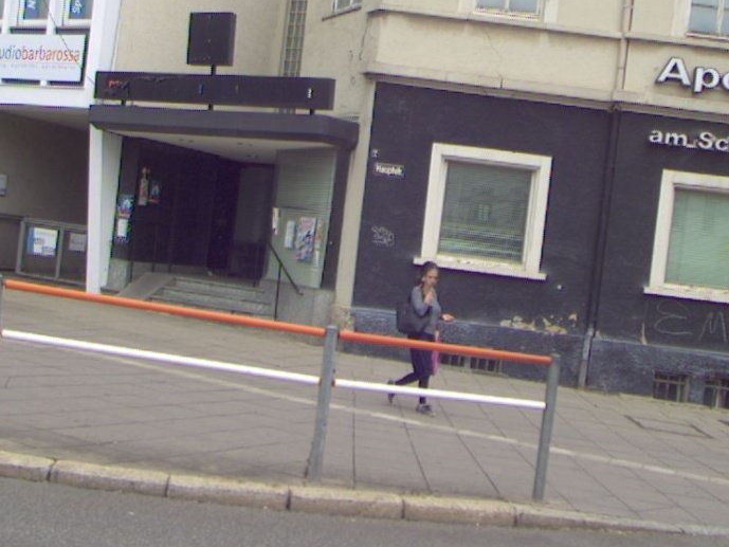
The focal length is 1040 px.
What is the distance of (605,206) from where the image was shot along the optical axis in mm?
15708

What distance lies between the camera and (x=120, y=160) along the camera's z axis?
1888cm

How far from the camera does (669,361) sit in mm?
15586

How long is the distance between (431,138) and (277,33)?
7.94 meters

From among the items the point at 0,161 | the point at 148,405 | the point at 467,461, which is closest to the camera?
the point at 467,461

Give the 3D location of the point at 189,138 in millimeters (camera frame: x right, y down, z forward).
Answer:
(-2961, -2205, 17757)

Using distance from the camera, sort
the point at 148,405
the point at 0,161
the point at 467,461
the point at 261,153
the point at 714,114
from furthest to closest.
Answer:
the point at 0,161 → the point at 261,153 → the point at 714,114 → the point at 148,405 → the point at 467,461

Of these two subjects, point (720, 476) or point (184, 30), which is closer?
point (720, 476)

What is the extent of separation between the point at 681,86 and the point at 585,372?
4.38 m

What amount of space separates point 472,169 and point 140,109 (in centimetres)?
561

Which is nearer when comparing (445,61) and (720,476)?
(720,476)

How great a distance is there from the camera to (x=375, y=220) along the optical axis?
52.0 feet

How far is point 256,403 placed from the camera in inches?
394

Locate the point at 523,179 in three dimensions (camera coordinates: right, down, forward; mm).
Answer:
(2445, -1397, 16080)

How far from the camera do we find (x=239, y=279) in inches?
800

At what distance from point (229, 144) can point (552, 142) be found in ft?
18.6

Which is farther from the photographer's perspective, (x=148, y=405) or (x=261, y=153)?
(x=261, y=153)

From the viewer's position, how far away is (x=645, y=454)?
10.5 meters

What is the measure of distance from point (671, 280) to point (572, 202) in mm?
1902

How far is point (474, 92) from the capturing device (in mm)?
15779

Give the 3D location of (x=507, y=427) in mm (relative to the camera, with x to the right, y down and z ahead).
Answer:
(1510, 1571, 11005)

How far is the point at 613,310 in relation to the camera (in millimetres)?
15646

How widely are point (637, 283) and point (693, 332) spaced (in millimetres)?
1127
